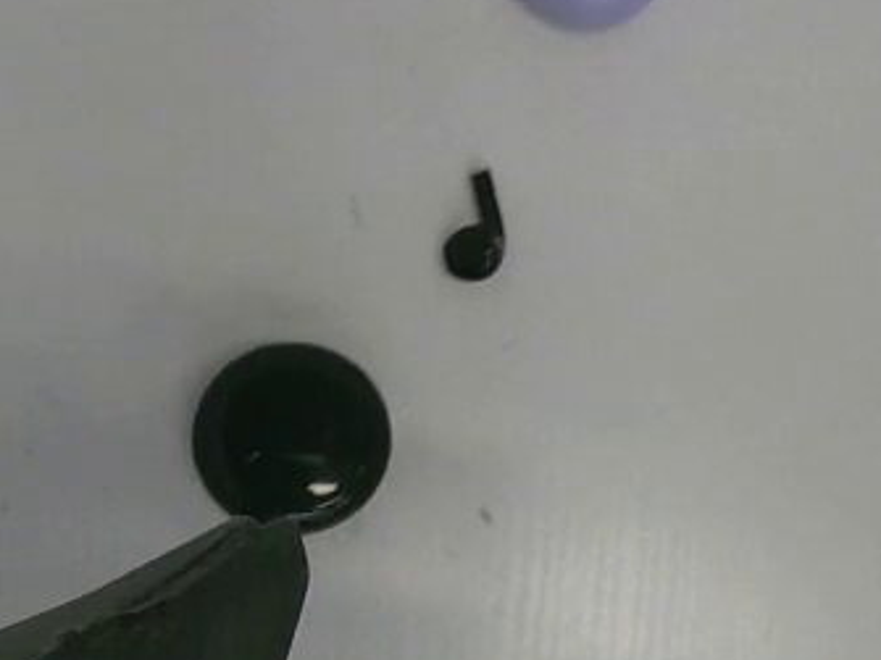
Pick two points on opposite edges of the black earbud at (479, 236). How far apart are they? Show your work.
Actual size: about 2.7 cm
Endpoints: (462, 280), (496, 195)
Apparent size = sqrt((496 - 462)^2 + (280 - 195)^2) = 92 px
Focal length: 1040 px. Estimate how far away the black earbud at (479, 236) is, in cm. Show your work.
Distance = focal length * actual size / apparent size = 1040 * 2.7 / 92 = 30.5 cm
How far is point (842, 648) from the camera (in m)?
0.313
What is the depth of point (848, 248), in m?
0.325
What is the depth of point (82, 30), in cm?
26.5
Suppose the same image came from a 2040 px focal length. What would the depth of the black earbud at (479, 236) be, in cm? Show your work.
Distance = focal length * actual size / apparent size = 2040 * 2.7 / 92 = 59.9 cm
